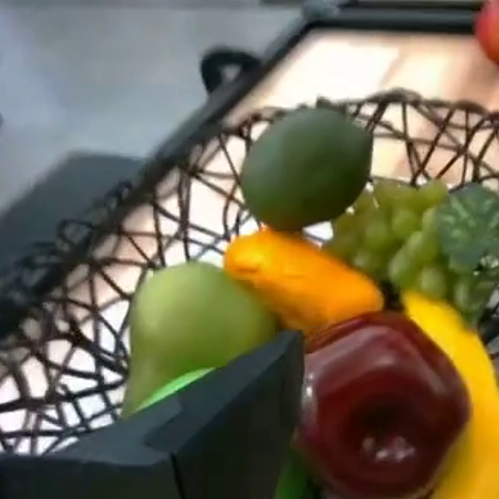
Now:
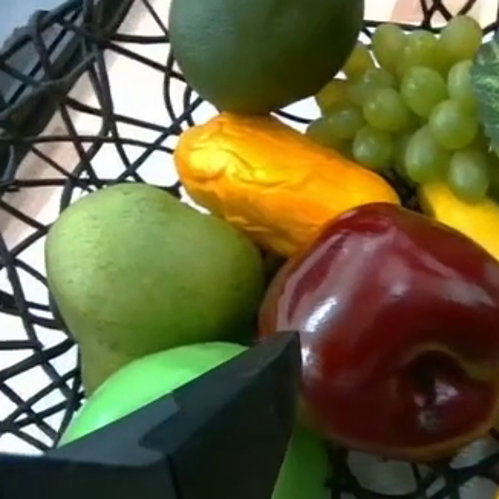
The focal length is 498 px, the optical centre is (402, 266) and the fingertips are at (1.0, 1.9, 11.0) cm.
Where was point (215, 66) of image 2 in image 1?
[268, 197]
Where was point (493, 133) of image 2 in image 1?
[449, 253]
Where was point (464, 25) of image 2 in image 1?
[437, 185]
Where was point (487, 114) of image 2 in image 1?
[444, 239]
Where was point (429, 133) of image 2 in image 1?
[406, 252]
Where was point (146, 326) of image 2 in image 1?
[189, 361]
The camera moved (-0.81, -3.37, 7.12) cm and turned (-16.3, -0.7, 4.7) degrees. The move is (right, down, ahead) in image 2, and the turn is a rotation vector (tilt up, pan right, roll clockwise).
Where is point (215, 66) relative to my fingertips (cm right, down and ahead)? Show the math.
Same point in image 1: (268, 197)
Lens distortion: small
With the camera's turn undone = (268, 197) rotated by (16.3, 0.7, -4.7) degrees = (252, 55)
Shift in x = 252 - 215 = 37 px
Pixels from centre = 252 - 402 = -150 px
Depth = (focal length * move right - pixels from centre * move ahead) / shift = (498 * (-0.81) - (-150) * 7.12) / 37 = (-403.38 - (-1068)) / 37 = 664.62 / 37 = 18.0 cm
Right of the camera = (x - centre x) * depth / focal length = (215 - 402) * 18.0 / 498 = -6.8 cm
Down from the camera = (y - centre y) * depth / focal length = (66 - 266) * 18.0 / 498 = -7.2 cm
Offset = (right, down, depth) - fingertips = (-6.8, -7.2, 18.0) - (1.0, 1.9, 11.0) = (-7.8, -9.1, 7.0) cm
Would closing now pinch that exact spot? no
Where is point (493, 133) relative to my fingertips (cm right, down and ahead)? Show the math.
Same point in image 1: (449, 253)
Lens distortion: small
With the camera's turn undone = (449, 253) rotated by (16.3, 0.7, -4.7) degrees = (450, 102)
Shift in x = 450 - 493 = -43 px
Pixels from centre = 450 - 402 = 48 px
Depth = (focal length * move right - pixels from centre * move ahead) / shift = (498 * (-0.81) - 48 * 7.12) / (-43) = (-403.38 - 341.76) / (-43) = -745.14 / (-43) = 17.3 cm
Right of the camera = (x - centre x) * depth / focal length = (493 - 402) * 17.3 / 498 = 3.2 cm
Down from the camera = (y - centre y) * depth / focal length = (133 - 266) * 17.3 / 498 = -4.6 cm
Offset = (right, down, depth) - fingertips = (3.2, -4.6, 17.3) - (1.0, 1.9, 11.0) = (2.2, -6.5, 6.3) cm
Would closing now pinch that exact spot? no
